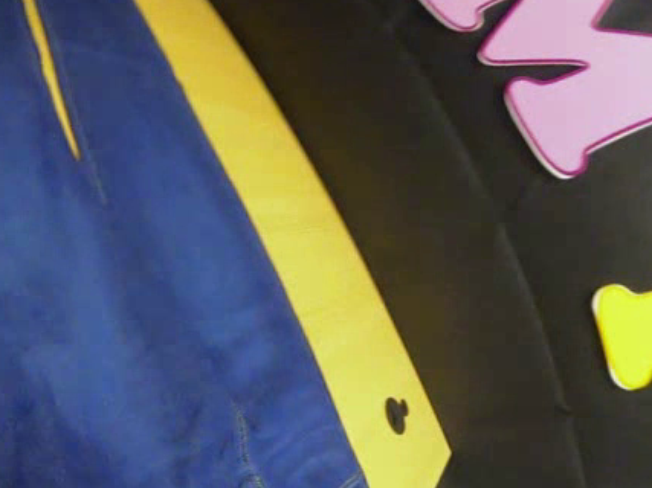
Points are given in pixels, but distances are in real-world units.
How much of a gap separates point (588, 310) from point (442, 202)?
0.923 feet

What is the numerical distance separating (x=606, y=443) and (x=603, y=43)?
68.6 centimetres

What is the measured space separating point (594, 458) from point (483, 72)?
69.8 cm

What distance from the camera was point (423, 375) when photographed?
74.8 cm

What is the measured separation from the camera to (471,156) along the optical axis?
0.691 meters

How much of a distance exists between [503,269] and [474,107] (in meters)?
0.272

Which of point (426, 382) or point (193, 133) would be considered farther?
point (426, 382)

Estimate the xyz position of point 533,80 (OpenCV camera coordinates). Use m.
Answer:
(0.295, -0.279, 0.626)

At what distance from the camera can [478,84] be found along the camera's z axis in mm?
663

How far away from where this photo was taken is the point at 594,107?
0.594 m

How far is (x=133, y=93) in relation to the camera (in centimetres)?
44.4

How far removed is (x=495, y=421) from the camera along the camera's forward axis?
0.715 m

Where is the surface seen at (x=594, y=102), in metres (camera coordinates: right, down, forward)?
(0.374, -0.244, 0.593)

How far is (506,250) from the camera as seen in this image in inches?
27.23

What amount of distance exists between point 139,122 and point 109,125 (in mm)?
43

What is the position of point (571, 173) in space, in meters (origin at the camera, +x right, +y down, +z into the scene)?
(0.344, -0.129, 0.628)

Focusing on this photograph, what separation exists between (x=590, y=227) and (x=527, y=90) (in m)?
0.233

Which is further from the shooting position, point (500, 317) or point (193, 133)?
point (500, 317)

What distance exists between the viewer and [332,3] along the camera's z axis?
71.0cm

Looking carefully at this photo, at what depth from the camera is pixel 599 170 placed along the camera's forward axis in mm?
611
